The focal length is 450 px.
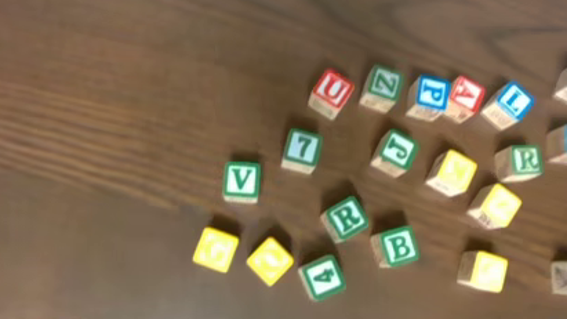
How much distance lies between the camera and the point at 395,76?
420 mm

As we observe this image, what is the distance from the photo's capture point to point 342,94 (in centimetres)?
41.3

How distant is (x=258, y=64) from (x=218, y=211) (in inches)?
5.87

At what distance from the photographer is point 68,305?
1.248 feet

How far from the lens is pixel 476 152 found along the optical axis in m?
0.441

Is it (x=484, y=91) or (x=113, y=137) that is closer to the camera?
(x=113, y=137)

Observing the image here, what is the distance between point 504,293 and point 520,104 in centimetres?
18.2

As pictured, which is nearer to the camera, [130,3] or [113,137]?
[113,137]

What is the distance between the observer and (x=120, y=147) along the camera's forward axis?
0.416 meters

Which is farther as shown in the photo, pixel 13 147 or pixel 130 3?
pixel 130 3

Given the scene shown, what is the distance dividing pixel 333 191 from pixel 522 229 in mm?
192

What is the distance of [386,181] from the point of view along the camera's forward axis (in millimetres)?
427

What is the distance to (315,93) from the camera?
1.349ft

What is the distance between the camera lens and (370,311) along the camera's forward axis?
1.303ft

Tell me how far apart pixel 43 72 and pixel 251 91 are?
19.2cm

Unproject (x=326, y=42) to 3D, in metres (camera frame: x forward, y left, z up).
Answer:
(0.457, -0.044, 0.117)

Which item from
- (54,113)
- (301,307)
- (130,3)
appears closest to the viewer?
(301,307)

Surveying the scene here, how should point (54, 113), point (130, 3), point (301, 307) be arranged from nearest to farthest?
1. point (301, 307)
2. point (54, 113)
3. point (130, 3)

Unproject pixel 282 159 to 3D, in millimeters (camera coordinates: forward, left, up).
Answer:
(424, 1, -1)

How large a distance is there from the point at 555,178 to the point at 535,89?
0.318 ft

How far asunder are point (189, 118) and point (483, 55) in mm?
308

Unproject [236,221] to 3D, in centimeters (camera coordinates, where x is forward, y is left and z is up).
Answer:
(40.8, 4.2, -5.7)

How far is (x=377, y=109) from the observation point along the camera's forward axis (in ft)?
1.453
